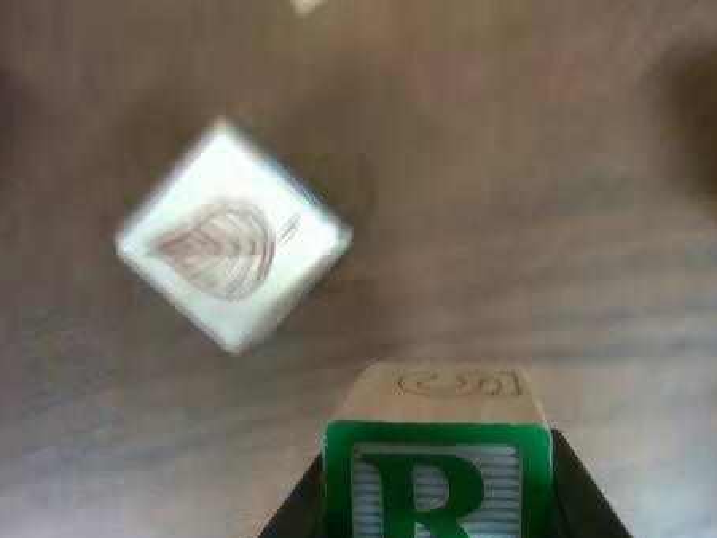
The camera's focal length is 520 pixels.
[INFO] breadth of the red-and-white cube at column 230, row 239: 3.3 cm.
